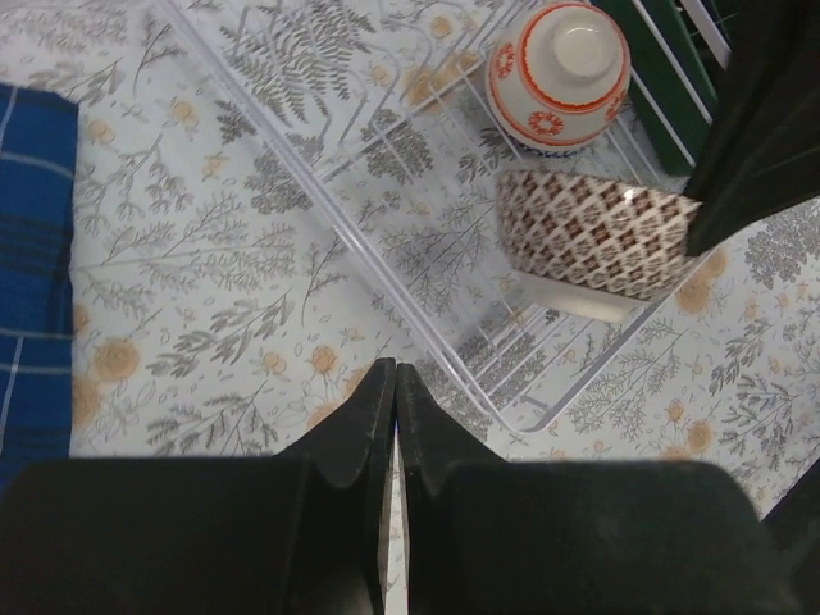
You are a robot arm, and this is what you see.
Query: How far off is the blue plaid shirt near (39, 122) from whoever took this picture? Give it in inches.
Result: Approx. 12.4 in.
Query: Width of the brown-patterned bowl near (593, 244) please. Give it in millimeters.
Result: Approx. 90 mm.
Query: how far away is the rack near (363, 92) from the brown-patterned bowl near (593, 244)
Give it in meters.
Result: Approx. 0.260 m.
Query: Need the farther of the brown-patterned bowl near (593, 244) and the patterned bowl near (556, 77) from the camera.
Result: The patterned bowl.
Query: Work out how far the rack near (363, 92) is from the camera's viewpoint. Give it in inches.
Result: Approx. 15.8 in.
